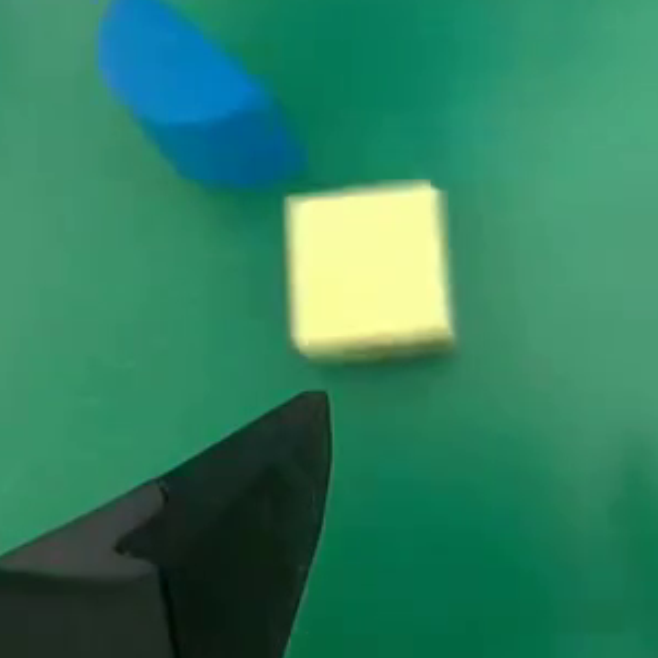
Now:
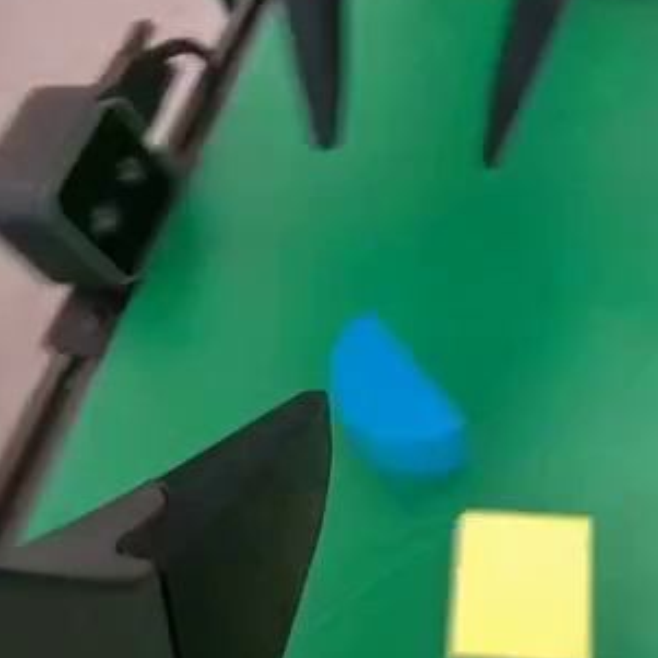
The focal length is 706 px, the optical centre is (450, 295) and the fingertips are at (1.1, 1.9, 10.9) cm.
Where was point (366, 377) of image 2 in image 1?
[145, 58]
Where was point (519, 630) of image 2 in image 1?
[369, 307]
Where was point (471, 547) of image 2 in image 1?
[305, 234]
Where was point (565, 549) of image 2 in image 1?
[411, 220]
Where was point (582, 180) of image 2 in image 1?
out of view
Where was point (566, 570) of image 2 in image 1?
[415, 240]
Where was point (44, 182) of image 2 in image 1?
out of view
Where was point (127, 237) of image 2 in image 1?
out of view
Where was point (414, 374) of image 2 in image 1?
[199, 44]
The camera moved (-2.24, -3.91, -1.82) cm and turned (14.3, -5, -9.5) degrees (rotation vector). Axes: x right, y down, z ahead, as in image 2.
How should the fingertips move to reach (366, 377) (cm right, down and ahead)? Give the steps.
Match in image 1: (145, 58)
Lens distortion: small
Without the rotation = (145, 58) rotated by (-14.3, 5, 9.5) degrees = (255, 208)
Disparity in y = 208 - 377 = -169 px
Pixels from centre = 208 - 295 = -87 px
Depth = (focal length × move down - pixels from centre × move ahead) / disparity = (706 × (-3.91) - (-87) × (-1.82)) / (-169) = (-2760.46 - 158.34) / (-169) = -2918.8 / (-169) = 17.3 cm
Right of the camera = (x - centre x) × depth / focal length = (366 - 450) × 17.3 / 706 = -2.1 cm
Down from the camera = (y - centre y) × depth / focal length = (377 - 295) × 17.3 / 706 = 2.0 cm
From the fingertips = (right, down, depth) - fingertips = (-2.1, 2.0, 17.3) - (1.1, 1.9, 10.9) = (-3.2, 0.1, 6.4) cm
If I closed now, would that point be between the fingertips? no
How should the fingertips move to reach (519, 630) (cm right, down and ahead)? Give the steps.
Match in image 1: (369, 307)
Lens distortion: small
Without the rotation = (369, 307) rotated by (-14.3, 5, 9.5) degrees = (413, 477)
Disparity in y = 477 - 630 = -153 px
Pixels from centre = 477 - 295 = 182 px
Depth = (focal length × move down - pixels from centre × move ahead) / disparity = (706 × (-3.91) - 182 × (-1.82)) / (-153) = (-2760.46 - (-331.24)) / (-153) = -2429.22 / (-153) = 15.9 cm
Right of the camera = (x - centre x) × depth / focal length = (519 - 450) × 15.9 / 706 = 1.6 cm
Down from the camera = (y - centre y) × depth / focal length = (630 - 295) × 15.9 / 706 = 7.5 cm
From the fingertips = (right, down, depth) - fingertips = (1.6, 7.5, 15.9) - (1.1, 1.9, 10.9) = (0.5, 5.6, 5.0) cm
If I closed now, would that point be between the fingertips? no
